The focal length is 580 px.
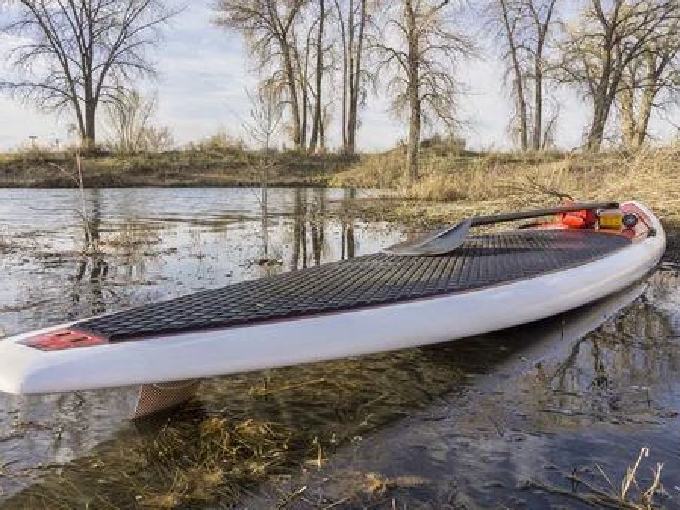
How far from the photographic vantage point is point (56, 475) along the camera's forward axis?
1783 millimetres

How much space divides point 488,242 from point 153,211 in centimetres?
846

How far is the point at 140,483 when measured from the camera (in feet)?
5.80

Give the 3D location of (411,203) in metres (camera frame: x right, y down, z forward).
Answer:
(1.49, -1.08, 12.52)

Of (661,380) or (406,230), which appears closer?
(661,380)

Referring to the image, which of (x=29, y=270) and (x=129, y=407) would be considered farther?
(x=29, y=270)

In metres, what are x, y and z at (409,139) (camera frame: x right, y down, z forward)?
(1.78, -2.97, 15.36)

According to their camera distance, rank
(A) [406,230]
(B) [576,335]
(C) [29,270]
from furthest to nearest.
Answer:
(A) [406,230], (C) [29,270], (B) [576,335]

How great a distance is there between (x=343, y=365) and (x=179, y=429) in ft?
3.14

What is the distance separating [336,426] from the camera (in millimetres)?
2226

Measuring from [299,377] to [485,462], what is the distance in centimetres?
100

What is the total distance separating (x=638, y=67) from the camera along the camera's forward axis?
22621 millimetres

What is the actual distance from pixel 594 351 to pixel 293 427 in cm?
181

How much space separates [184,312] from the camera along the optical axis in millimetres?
2386

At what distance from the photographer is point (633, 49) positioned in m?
21.2

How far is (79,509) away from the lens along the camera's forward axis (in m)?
1.62

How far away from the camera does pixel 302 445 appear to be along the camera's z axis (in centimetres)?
206

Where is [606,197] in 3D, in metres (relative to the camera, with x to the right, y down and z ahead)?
(3.58, -0.77, 8.20)

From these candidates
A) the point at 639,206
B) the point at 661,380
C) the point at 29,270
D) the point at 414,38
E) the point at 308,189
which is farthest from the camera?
the point at 308,189

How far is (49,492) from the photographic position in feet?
5.55

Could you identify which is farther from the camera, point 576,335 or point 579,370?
point 576,335

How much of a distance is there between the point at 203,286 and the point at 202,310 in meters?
2.15

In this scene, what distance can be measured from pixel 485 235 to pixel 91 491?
388cm
